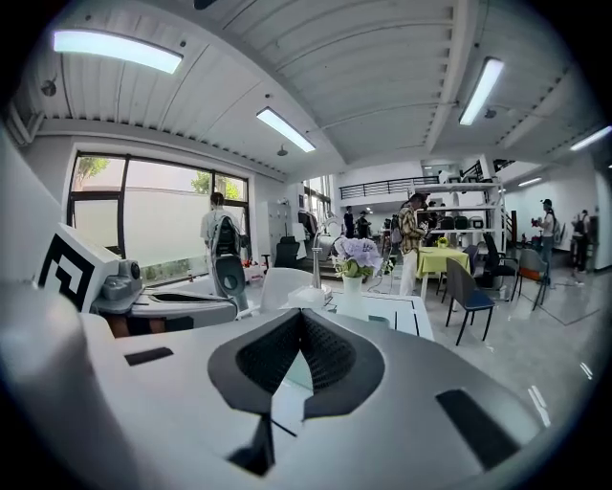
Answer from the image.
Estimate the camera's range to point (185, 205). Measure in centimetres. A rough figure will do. 226 centimetres
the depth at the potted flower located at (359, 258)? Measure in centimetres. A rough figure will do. 34 centimetres
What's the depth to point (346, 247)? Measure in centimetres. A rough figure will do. 34 centimetres
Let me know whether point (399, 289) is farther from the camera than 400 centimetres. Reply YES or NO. NO
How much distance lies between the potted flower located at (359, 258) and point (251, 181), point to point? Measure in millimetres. 3518 millimetres
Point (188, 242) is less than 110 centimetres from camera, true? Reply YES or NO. NO
